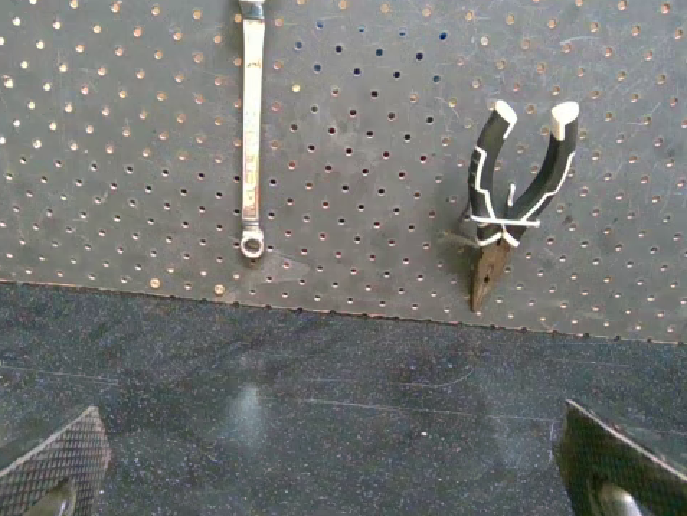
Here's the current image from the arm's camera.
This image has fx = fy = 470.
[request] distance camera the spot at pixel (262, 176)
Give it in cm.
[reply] 32.9 cm.
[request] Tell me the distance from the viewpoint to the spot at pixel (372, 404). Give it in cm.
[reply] 30.0 cm.
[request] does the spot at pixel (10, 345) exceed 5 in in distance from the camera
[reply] Yes.
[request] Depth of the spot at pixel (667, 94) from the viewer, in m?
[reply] 0.307 m.
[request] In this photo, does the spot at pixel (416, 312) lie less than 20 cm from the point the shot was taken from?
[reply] No.
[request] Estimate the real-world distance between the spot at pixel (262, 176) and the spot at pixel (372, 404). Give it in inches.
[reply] 6.8 in.
